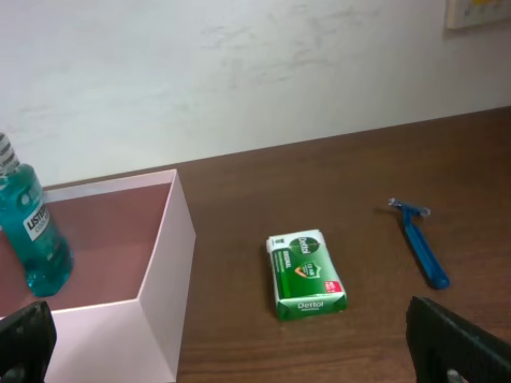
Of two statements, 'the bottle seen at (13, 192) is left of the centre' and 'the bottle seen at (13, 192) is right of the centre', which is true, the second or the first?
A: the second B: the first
B: the first
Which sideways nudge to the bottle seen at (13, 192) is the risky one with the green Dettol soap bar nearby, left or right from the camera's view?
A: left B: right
B: right
